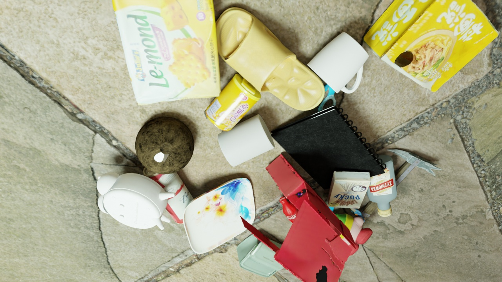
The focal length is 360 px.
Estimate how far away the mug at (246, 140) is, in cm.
77.7
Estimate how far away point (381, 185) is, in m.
0.869
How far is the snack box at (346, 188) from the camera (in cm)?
87.7
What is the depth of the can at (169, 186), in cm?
83.1
